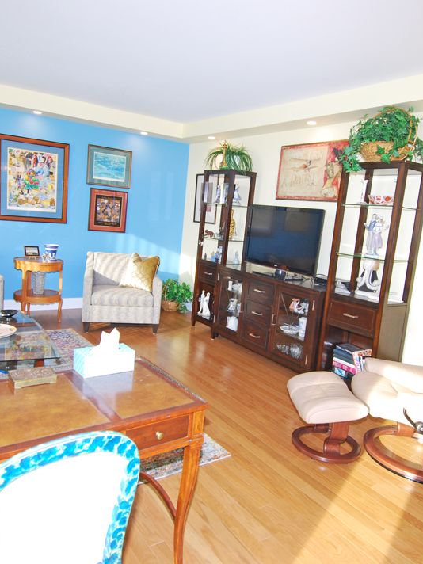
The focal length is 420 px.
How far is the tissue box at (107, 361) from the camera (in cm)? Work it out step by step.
Edges: (73, 363), (134, 358)
Physical size ≈ 26.0 cm
Size in the image = √((134 − 73)² + (363 − 358)²) = 61 px
Distance from the camera = focal length × physical size / size in the image = 420 × 26.0 / 61 = 179.0 cm
